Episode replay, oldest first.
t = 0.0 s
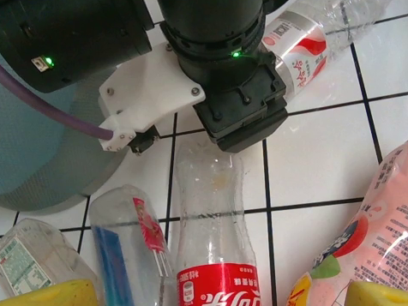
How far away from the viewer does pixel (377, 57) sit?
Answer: 0.341m
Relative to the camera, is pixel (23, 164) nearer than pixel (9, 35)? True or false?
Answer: false
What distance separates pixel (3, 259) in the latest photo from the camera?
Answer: 0.302m
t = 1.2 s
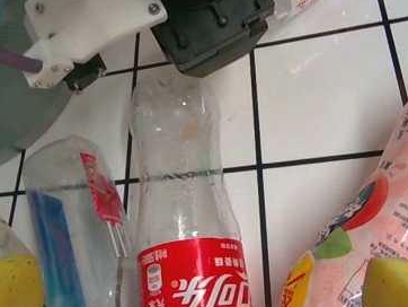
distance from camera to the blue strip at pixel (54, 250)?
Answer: 0.300m
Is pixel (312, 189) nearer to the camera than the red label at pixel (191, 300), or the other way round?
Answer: the red label at pixel (191, 300)
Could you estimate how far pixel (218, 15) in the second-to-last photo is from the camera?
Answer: 0.165m
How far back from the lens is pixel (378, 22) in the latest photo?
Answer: 0.322m
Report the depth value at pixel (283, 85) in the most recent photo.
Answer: 0.326m
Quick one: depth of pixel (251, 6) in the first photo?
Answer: 0.171m
